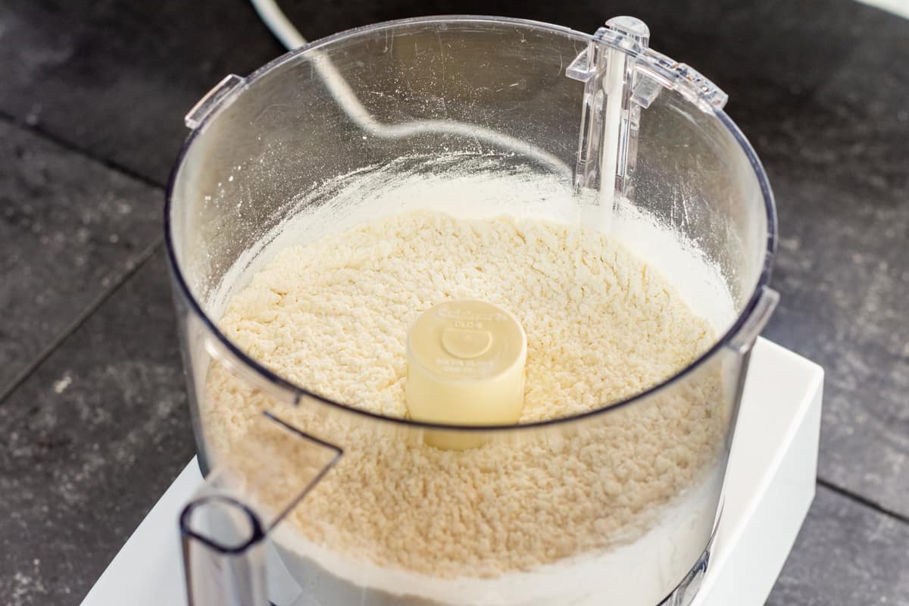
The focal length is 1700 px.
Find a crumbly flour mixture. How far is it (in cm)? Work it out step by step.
Location: (492, 481)
Edges: (213, 368), (722, 426)
Apparent size = √((722 − 213)² + (426 − 368)²) = 512 px
Actual size ≈ 17.6 cm
Distance from the camera = focal length × actual size ÷ apparent size = 1700 × 17.6 ÷ 512 = 58.4 cm
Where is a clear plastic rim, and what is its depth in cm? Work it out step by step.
Location: (464, 428)
Edges: (164, 232), (769, 255)
Apparent size = √((769 − 164)² + (255 − 232)²) = 605 px
Actual size ≈ 19.3 cm
Distance from the camera = focal length × actual size ÷ apparent size = 1700 × 19.3 ÷ 605 = 54.2 cm
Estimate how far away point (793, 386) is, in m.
0.713
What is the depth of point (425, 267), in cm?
63.5
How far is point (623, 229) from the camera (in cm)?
66.6
